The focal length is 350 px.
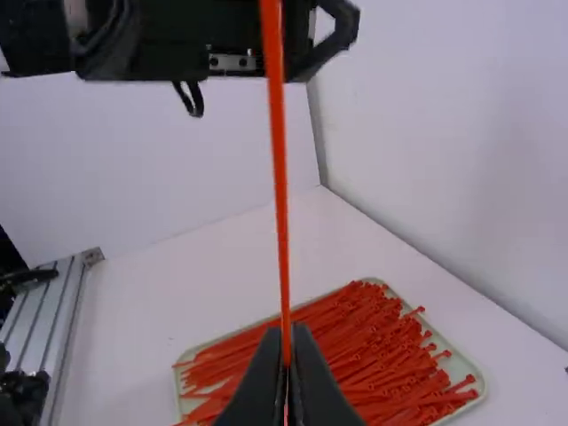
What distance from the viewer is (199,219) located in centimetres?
92.3

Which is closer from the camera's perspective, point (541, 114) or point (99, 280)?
point (541, 114)

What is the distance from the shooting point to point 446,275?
0.617 m

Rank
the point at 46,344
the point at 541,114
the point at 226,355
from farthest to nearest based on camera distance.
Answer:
the point at 46,344, the point at 226,355, the point at 541,114

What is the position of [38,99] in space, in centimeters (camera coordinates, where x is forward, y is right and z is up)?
(69.5, -49.8, 23.7)

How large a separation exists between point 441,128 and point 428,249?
0.250 m

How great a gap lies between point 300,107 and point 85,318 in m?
0.697

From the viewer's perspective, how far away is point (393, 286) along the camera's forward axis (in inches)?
24.26

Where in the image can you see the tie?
(278, 177)

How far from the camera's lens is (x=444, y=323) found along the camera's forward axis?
52.8cm

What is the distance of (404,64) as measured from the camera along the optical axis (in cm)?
59.3

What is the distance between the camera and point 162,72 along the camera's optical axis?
194 millimetres

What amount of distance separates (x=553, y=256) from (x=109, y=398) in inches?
25.77

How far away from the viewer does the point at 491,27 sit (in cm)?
43.4

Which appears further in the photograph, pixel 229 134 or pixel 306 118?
pixel 306 118

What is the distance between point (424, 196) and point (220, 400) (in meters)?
0.489

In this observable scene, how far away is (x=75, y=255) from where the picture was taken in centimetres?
83.6

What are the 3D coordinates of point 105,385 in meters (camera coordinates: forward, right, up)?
(0.533, -0.279, -0.261)
